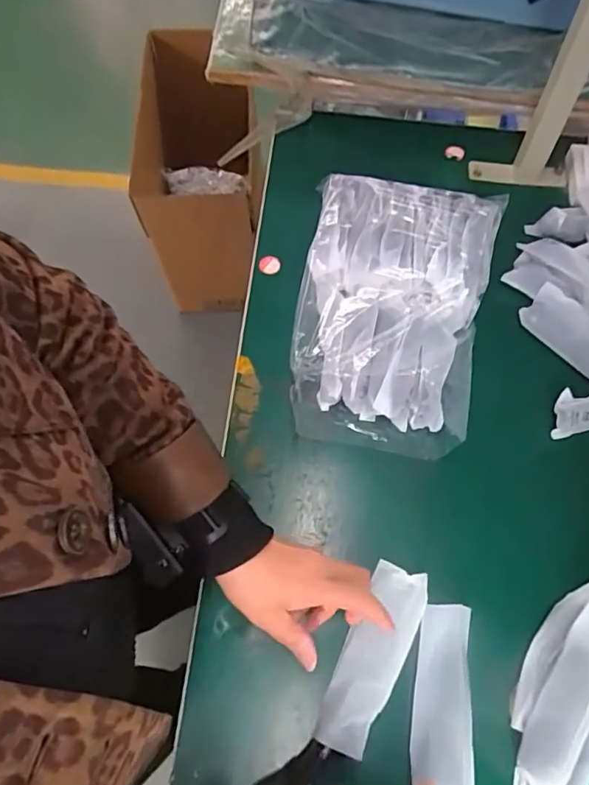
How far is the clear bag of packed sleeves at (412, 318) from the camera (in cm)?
55.7
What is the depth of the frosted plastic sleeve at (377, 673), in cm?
45.7
